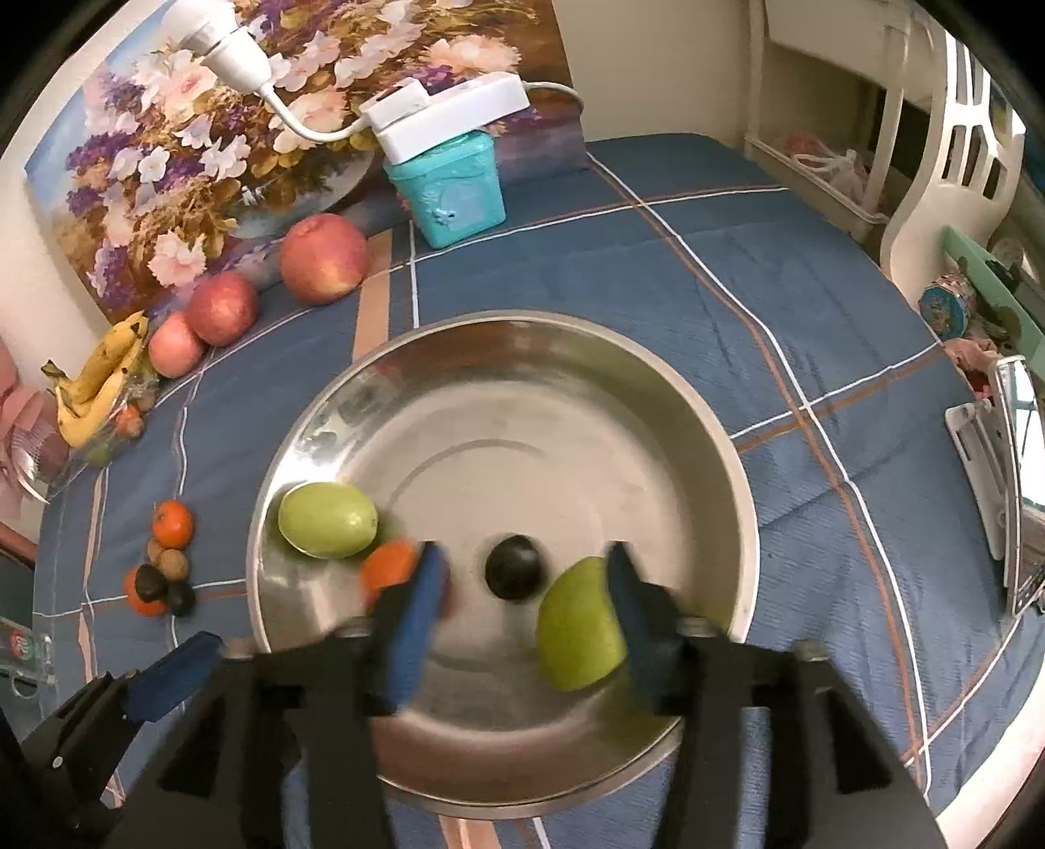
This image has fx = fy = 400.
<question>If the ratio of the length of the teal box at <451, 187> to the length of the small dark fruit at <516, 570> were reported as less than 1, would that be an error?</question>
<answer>yes</answer>
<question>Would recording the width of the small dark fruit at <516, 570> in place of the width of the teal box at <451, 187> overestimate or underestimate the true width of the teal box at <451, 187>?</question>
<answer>underestimate</answer>
